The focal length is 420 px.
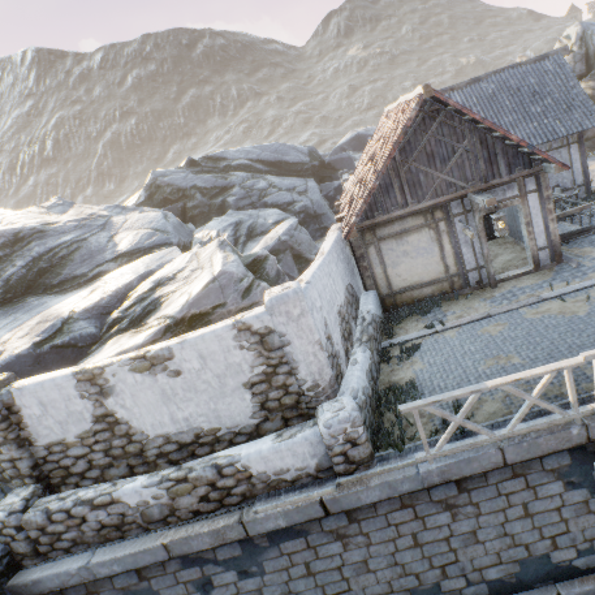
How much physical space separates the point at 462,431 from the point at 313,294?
3711 millimetres

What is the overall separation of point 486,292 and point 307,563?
817 cm

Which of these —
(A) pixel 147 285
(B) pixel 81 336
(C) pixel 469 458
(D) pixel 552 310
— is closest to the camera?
(C) pixel 469 458

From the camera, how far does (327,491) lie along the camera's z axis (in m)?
7.44

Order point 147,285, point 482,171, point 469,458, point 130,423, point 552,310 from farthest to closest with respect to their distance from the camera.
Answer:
point 147,285
point 482,171
point 552,310
point 130,423
point 469,458

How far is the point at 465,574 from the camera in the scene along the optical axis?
25.1 feet

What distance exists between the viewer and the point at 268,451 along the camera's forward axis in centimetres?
762

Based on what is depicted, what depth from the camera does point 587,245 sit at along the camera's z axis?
476 inches

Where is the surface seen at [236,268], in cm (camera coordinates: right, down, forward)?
(-179, -93, 1295)

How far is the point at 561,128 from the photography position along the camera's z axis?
1429 centimetres

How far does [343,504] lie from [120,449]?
14.9 feet

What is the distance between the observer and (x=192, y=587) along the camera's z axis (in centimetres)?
843

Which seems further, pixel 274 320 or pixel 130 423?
pixel 130 423

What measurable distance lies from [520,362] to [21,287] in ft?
59.3

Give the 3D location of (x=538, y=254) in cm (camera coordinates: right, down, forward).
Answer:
(717, -128, 1157)

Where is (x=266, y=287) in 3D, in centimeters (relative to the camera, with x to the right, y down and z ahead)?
(-88, -37, 1281)

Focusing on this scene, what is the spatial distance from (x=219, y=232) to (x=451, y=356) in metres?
15.3

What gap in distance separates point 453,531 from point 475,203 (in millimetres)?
7721

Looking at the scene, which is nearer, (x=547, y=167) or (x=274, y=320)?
(x=274, y=320)

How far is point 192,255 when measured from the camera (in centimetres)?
1487

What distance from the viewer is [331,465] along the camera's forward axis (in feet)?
25.0

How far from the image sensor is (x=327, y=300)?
927 centimetres

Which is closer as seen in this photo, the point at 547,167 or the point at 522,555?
the point at 522,555
